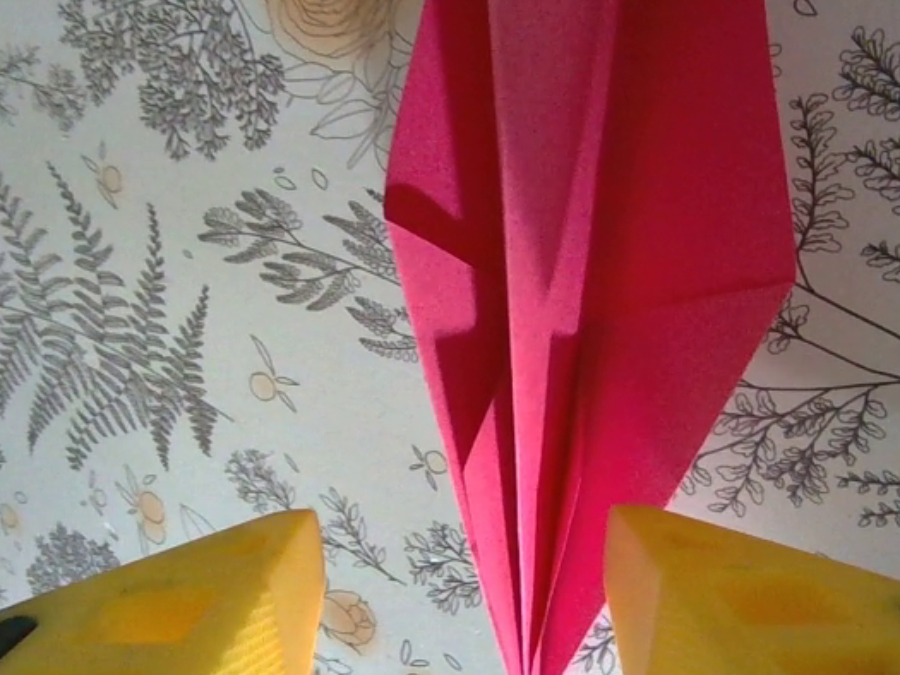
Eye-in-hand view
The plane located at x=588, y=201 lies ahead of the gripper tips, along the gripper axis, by 0.026m.
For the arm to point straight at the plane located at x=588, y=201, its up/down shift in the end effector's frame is 0.041m up.
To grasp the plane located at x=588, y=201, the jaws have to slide right.
